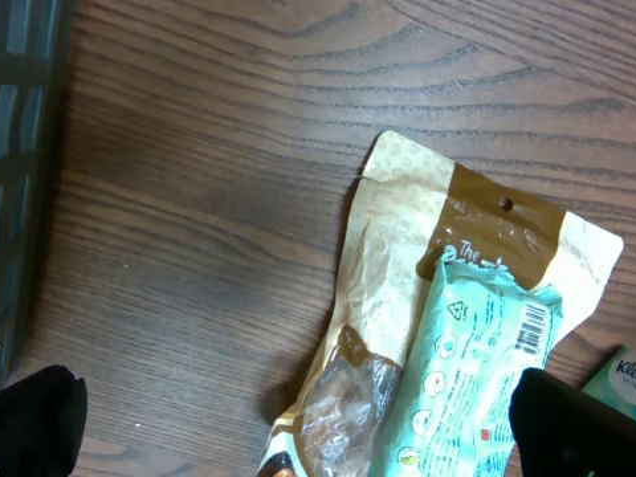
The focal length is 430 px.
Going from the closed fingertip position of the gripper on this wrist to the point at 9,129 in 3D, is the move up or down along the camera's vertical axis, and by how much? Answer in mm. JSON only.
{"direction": "up", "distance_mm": 73}

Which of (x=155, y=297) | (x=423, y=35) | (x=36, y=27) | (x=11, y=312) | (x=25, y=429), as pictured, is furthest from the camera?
(x=155, y=297)

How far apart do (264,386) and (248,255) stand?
8.4cm

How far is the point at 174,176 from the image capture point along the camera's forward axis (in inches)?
8.72

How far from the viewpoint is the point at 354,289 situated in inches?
8.84

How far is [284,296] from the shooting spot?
24.5 cm

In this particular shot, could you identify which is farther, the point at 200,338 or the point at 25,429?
the point at 200,338

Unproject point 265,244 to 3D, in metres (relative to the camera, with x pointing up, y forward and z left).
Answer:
(-0.003, 0.236, 0.029)

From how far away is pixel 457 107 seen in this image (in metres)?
0.23

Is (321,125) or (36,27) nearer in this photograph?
(36,27)

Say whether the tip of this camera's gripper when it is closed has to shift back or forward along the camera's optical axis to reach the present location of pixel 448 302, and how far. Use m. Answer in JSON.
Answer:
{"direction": "forward", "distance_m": 0.113}

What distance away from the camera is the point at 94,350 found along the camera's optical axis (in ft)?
0.80

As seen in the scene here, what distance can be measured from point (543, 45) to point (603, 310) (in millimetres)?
155

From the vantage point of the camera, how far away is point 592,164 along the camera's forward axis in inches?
9.48

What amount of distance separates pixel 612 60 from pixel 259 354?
244 millimetres

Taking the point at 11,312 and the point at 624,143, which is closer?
the point at 11,312

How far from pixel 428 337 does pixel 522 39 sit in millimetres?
154

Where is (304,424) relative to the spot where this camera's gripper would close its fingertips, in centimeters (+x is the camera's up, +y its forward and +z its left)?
(-6.8, 14.1, 0.0)

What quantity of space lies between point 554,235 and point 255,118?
0.17 m

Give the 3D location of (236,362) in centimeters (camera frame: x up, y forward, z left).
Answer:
(-7.4, 25.3, 4.9)

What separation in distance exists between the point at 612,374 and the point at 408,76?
20.9cm

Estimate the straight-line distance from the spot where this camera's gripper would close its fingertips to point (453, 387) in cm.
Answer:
14.2

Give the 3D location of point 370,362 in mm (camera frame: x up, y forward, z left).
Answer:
(-63, 223, -26)

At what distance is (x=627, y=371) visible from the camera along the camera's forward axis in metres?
0.26

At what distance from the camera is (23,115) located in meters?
0.15

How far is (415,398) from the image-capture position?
20.8cm

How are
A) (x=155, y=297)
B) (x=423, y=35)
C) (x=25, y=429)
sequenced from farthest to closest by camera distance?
(x=155, y=297) > (x=423, y=35) > (x=25, y=429)
